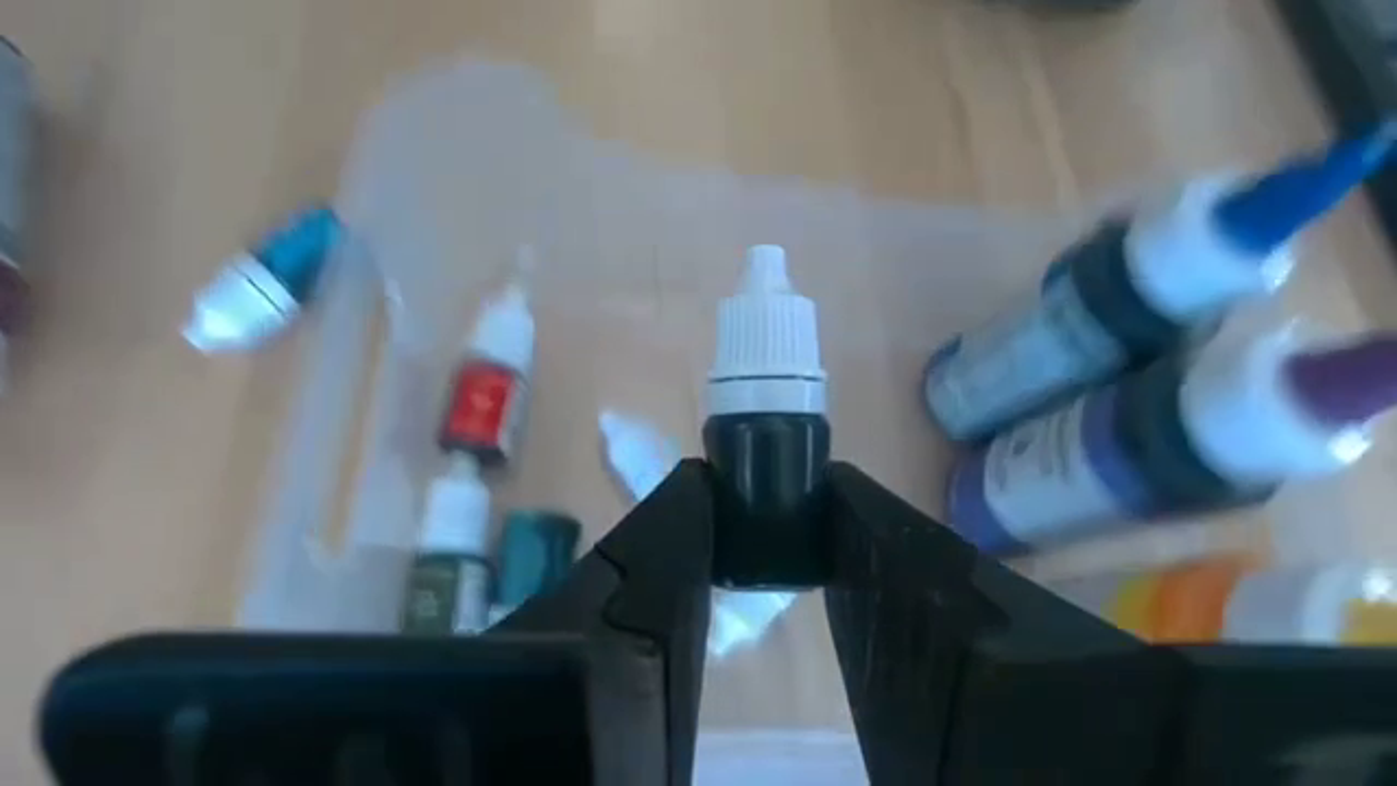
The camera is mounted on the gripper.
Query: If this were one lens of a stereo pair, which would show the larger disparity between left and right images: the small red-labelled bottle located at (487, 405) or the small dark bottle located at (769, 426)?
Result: the small dark bottle
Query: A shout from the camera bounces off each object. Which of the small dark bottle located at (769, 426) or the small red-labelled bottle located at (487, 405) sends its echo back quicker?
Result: the small dark bottle
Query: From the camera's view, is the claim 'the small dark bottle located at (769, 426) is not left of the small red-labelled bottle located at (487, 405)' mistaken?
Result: no
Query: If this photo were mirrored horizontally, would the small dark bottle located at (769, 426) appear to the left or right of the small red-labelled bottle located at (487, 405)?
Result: left
